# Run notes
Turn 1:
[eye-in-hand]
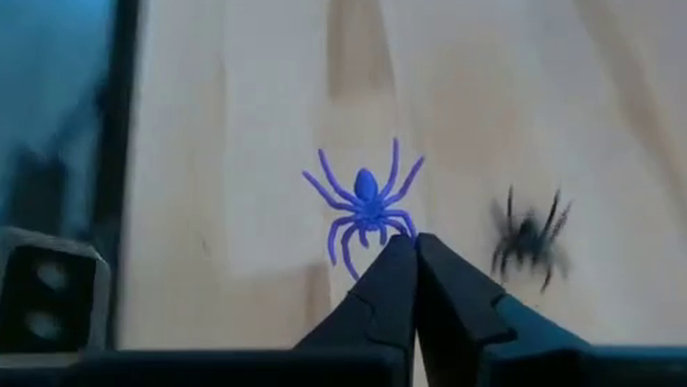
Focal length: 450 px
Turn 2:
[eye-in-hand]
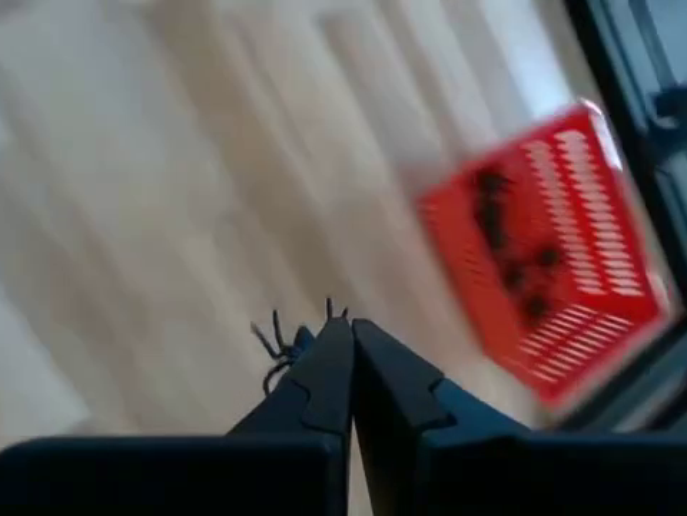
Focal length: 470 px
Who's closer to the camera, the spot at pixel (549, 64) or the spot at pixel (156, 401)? The spot at pixel (156, 401).
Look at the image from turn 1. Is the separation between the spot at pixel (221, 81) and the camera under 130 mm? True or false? False.
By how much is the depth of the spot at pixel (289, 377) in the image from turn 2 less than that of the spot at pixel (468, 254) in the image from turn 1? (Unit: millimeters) 86 mm.
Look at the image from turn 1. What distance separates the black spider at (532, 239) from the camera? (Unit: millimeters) Roughly 155 mm.
